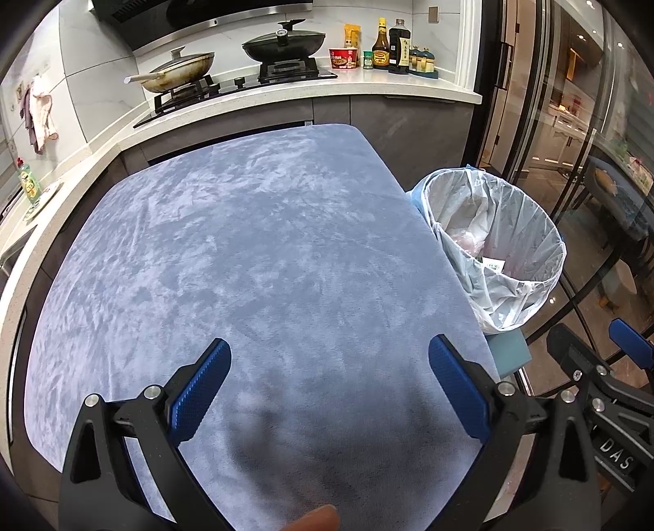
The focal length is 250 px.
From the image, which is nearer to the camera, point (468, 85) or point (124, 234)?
point (124, 234)

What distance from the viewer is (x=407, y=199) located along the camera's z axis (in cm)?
32.1

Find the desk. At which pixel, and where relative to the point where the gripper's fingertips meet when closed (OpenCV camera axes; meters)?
[254,253], offset (-0.081, -0.048, 0.139)

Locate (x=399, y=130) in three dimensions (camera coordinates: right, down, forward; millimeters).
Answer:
(252, -479, 772)

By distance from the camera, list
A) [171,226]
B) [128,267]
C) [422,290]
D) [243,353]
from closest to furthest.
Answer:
1. [243,353]
2. [422,290]
3. [128,267]
4. [171,226]

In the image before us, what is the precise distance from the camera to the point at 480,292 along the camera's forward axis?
0.239m

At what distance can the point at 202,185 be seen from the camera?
37.8 cm

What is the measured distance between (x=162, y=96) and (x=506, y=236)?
131.3 cm

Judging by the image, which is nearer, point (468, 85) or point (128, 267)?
point (128, 267)

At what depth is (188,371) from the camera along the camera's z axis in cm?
8.0

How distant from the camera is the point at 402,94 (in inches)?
25.72

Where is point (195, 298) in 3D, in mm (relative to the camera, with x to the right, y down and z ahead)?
(-138, 35, 236)

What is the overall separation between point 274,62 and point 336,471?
1.117 meters

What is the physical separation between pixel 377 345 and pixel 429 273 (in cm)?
9.6

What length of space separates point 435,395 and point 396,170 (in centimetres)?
89.6

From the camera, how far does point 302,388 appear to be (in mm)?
179

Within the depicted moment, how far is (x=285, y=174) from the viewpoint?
371mm

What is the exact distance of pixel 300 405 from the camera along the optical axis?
17.0cm
